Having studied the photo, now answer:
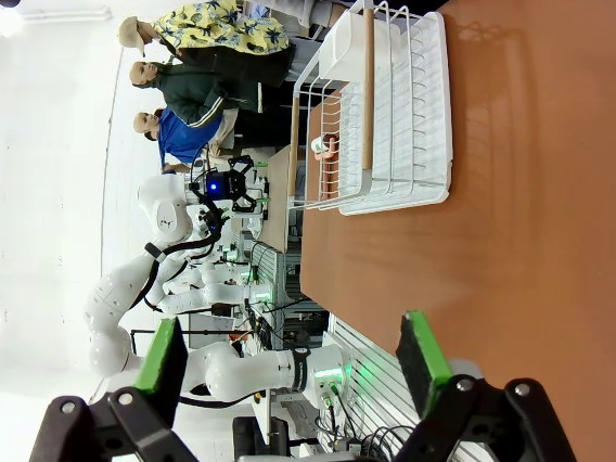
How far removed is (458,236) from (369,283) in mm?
342

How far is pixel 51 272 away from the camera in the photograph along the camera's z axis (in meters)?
2.980

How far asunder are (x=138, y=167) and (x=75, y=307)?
139.1 cm

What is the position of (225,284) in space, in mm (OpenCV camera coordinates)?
(-471, 306, 2189)

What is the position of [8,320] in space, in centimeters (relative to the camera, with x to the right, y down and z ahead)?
(-278.6, 84.6, 283.3)

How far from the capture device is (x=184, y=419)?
2924 millimetres

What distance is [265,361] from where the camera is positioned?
100.3cm

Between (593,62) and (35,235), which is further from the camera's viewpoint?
(35,235)

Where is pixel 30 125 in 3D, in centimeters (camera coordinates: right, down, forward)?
(-253.7, -96.8, 287.7)

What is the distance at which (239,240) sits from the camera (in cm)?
291.5

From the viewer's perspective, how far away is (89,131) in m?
3.059

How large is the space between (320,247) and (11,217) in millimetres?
3160

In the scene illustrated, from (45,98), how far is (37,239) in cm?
130.7

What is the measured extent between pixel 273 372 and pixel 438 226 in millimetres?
623

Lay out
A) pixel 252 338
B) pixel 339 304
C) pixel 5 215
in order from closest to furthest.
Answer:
pixel 339 304, pixel 252 338, pixel 5 215

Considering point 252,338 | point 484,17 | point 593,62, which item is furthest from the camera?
point 252,338

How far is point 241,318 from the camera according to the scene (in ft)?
7.996

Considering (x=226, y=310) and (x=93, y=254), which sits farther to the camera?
(x=93, y=254)

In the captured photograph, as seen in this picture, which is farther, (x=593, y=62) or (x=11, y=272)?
(x=11, y=272)

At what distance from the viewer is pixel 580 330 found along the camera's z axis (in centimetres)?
32.5

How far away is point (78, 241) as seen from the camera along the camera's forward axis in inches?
120.45

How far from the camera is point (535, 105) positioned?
40.4 centimetres

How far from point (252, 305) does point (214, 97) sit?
120.6cm
